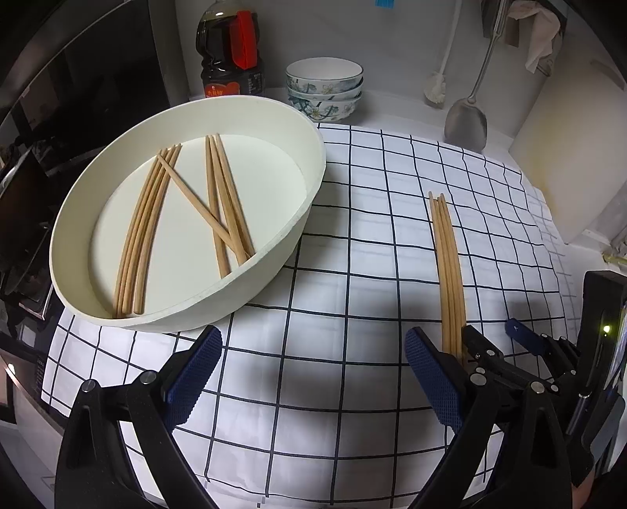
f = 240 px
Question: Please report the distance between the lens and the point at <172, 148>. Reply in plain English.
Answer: Its depth is about 0.260 m.

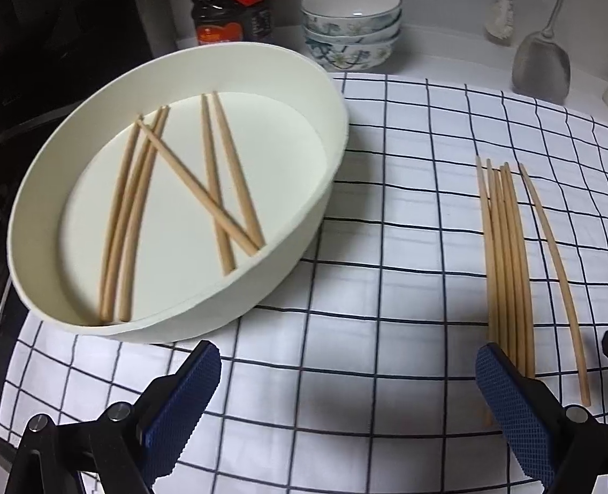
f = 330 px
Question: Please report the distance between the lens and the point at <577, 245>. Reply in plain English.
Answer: Its depth is about 0.224 m.

